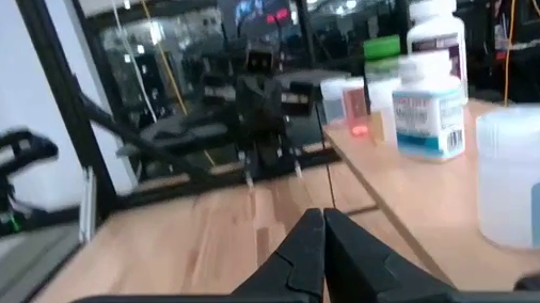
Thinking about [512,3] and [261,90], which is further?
[512,3]

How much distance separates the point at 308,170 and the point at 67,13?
3773mm

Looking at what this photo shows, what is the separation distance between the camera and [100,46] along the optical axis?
12.489 ft

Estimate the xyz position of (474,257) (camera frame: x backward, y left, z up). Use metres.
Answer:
(-0.154, -0.096, -0.050)

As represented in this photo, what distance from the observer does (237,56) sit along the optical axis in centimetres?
58.6

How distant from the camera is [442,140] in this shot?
0.869 feet

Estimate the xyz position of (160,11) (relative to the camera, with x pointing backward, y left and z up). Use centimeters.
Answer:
(-381.4, 115.5, 149.0)

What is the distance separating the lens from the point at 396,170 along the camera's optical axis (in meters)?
0.280

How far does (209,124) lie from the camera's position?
49.89 inches

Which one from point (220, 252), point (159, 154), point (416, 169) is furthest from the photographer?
point (159, 154)

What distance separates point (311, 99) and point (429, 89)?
356 mm

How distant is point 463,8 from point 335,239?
9.529 feet

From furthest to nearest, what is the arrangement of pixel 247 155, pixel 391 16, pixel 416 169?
pixel 391 16
pixel 247 155
pixel 416 169

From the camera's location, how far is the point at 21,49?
9.976ft

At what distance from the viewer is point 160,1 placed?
12.436ft

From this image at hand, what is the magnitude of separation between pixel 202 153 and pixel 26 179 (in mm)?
2576

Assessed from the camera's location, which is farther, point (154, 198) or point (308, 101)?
point (154, 198)

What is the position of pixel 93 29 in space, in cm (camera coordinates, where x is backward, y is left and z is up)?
(-378.4, 184.0, 127.5)

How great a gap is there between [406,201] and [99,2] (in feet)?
13.961

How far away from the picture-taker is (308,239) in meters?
0.081

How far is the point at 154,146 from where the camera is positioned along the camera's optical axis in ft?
2.555

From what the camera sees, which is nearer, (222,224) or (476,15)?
(222,224)

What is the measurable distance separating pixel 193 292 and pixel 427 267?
343mm
